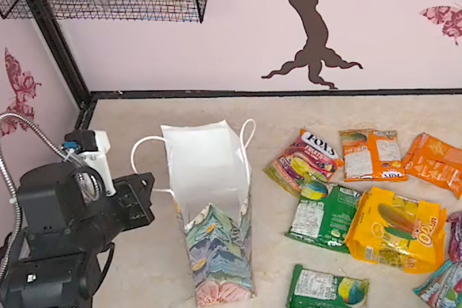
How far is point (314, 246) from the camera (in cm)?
95.3
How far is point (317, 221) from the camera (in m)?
0.963
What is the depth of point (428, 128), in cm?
116.5
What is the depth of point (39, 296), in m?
0.486
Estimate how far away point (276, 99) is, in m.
1.224
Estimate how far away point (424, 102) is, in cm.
122.7
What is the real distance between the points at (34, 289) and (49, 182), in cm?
11.0
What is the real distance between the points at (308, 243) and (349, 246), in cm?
7.8
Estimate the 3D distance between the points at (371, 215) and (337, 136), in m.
0.260
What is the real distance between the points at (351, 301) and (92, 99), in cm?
80.4
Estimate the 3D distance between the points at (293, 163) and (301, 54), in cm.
29.9
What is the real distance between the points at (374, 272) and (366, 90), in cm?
50.2
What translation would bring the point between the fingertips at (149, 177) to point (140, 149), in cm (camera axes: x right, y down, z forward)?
-0.1, -4.3, -3.7
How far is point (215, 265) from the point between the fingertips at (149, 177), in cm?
19.3
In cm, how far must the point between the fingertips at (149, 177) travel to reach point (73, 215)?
19.8
